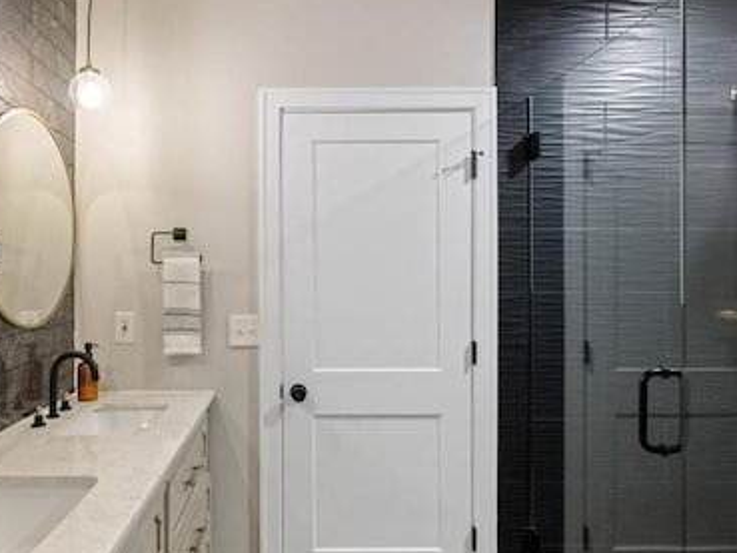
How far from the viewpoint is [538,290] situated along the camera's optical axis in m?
2.45

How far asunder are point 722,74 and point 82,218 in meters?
2.43

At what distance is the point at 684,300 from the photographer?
1.90 m

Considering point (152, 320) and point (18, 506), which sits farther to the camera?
point (152, 320)

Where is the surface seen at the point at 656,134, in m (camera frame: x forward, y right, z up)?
(2.05, 1.00, 0.49)

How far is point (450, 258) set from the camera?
2.46 metres

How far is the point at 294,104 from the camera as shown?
2.43 meters

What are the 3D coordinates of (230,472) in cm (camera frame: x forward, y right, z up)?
(243, -59, -83)

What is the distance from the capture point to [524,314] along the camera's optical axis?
2.46 metres

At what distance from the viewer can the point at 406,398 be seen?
245 centimetres

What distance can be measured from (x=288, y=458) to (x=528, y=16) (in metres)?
2.14

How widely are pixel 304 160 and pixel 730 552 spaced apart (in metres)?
2.08

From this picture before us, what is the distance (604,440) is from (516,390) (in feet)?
1.27

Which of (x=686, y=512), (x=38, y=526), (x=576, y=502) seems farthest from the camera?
(x=576, y=502)

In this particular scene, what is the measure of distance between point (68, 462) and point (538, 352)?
1.79 metres

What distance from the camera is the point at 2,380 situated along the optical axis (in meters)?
1.84

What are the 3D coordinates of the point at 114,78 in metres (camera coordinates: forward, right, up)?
(2.44, -1.08, 0.84)

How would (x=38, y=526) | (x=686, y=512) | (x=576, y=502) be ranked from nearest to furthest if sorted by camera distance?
(x=38, y=526) → (x=686, y=512) → (x=576, y=502)

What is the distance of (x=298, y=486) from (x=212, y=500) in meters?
0.37

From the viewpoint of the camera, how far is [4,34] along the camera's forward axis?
6.12 feet

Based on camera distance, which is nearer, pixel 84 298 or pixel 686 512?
pixel 686 512

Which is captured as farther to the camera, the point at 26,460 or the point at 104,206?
the point at 104,206

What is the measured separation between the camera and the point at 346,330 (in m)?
2.45
